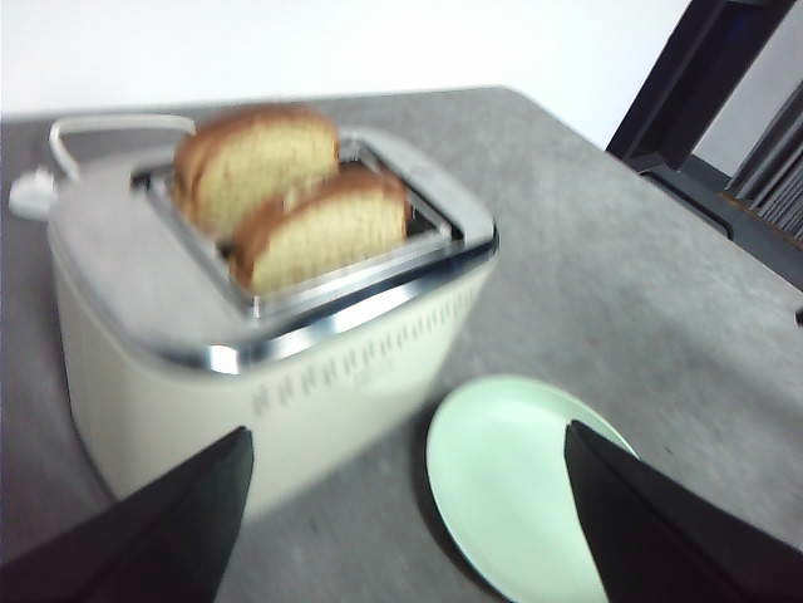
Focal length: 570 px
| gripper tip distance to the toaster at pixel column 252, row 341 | 14.9 cm |
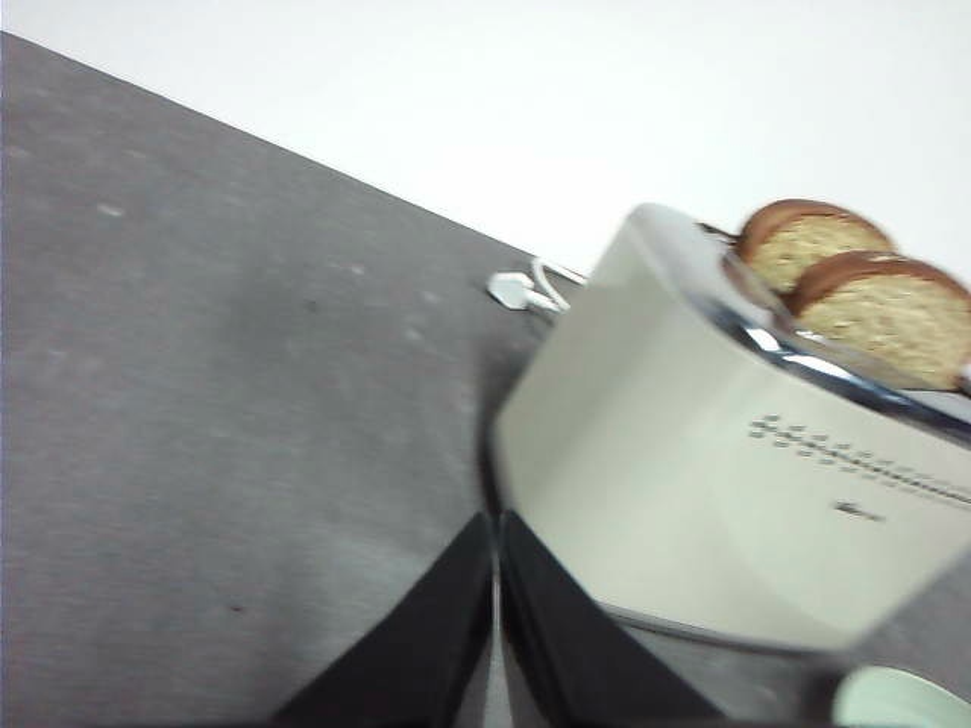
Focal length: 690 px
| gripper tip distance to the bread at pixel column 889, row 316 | 26.6 cm |
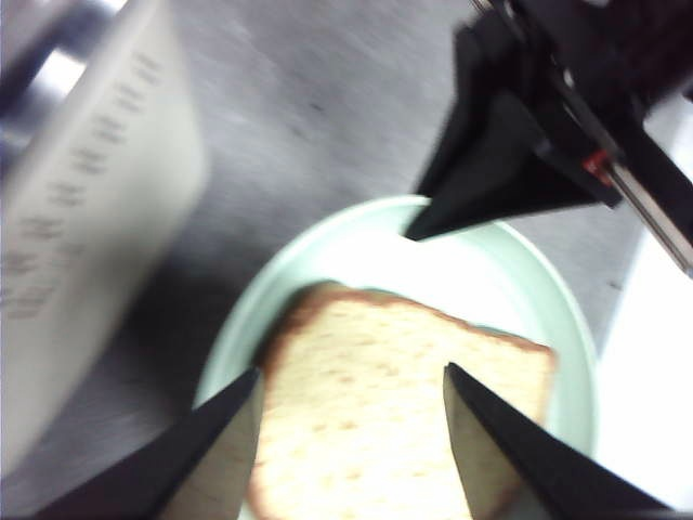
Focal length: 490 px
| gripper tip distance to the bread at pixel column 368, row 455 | 7.6 cm |
